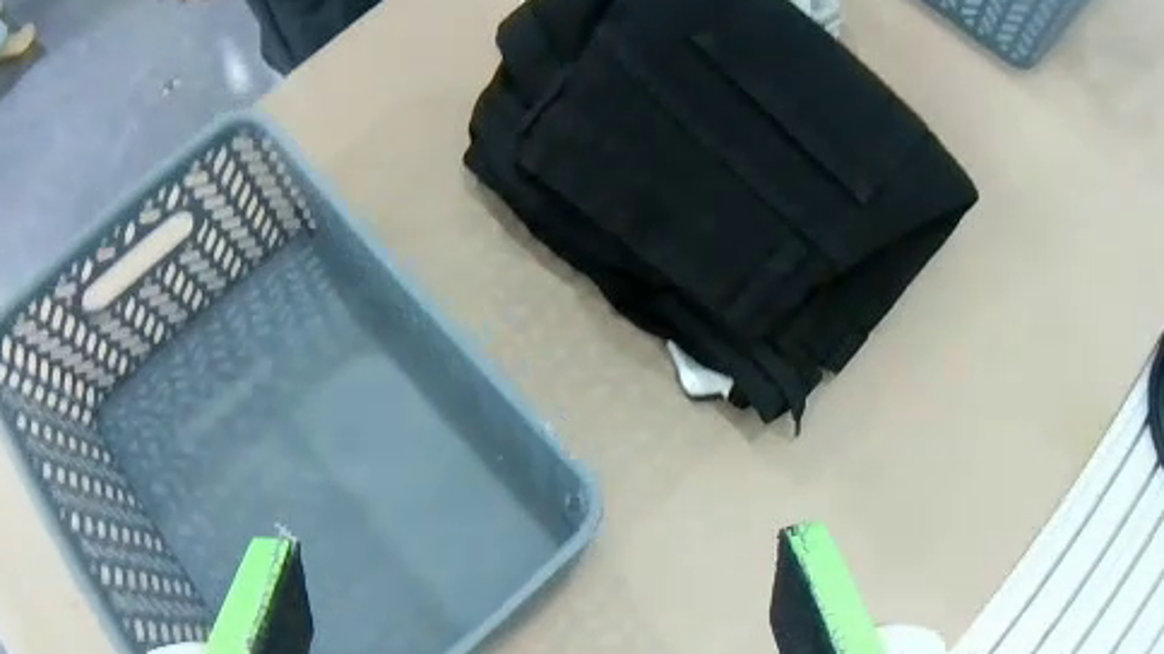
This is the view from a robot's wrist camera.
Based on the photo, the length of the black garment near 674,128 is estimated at 0.278 meters.
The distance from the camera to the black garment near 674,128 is 0.455 meters.
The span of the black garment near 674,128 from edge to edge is 0.198 meters.
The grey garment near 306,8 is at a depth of 0.874 meters.
